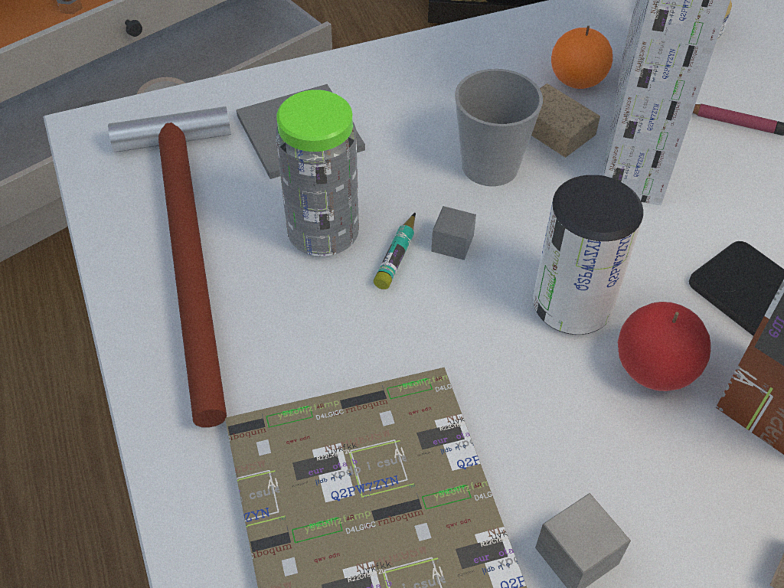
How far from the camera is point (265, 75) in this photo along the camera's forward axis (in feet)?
3.139

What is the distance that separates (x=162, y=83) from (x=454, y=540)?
139.8cm

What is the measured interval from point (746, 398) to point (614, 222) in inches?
6.40

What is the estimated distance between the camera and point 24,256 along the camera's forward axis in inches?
72.98

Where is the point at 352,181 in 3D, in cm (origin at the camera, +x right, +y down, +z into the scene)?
(-3.2, -9.0, 75.4)

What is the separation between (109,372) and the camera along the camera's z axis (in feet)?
2.402

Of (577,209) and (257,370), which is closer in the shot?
(577,209)

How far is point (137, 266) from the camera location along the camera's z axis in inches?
31.46

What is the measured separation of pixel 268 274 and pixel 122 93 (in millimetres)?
1174

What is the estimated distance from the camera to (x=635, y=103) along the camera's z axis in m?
0.768

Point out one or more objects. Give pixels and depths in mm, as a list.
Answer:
- cube (582, 543): 606 mm
- can (586, 253): 676 mm

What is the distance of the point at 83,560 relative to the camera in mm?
1469

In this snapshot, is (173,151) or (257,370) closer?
(257,370)

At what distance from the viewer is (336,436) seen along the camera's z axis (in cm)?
68.4

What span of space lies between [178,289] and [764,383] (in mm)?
451

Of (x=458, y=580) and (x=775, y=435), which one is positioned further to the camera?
(x=775, y=435)

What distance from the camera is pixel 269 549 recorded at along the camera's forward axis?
630 millimetres

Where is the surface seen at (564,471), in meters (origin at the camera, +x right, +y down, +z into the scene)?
(0.126, 0.129, 0.682)
